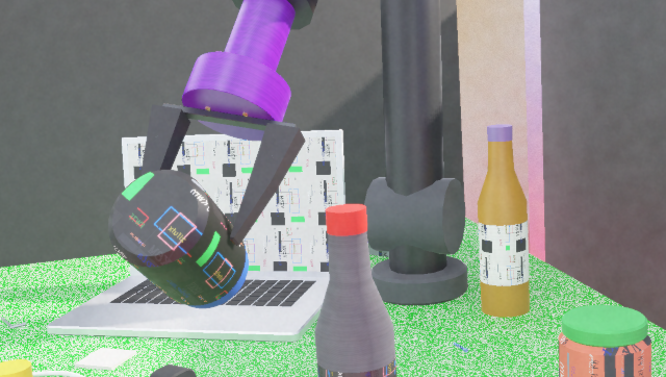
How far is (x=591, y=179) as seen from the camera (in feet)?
4.901

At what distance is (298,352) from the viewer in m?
0.994

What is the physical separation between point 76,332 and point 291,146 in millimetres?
545

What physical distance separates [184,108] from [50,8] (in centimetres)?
80.6

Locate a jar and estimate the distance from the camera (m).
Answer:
[605,369], 0.732 m

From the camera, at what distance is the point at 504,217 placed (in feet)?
3.396

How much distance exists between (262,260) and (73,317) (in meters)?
0.275

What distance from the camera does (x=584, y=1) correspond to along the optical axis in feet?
4.781

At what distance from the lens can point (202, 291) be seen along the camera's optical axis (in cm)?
68.3

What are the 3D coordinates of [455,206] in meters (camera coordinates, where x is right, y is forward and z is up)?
(0.161, 1.146, -0.024)

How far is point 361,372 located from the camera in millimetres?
630

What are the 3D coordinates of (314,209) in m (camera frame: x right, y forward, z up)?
(-0.026, 1.238, -0.030)

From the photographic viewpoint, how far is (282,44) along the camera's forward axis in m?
0.753

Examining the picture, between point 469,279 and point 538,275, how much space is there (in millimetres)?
96

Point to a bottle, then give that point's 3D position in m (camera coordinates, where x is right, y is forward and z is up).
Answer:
(355, 349), at (0.016, 0.627, -0.116)

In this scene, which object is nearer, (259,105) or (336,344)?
(336,344)

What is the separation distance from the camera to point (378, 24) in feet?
5.084

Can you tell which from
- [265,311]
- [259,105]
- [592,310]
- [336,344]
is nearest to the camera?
[336,344]
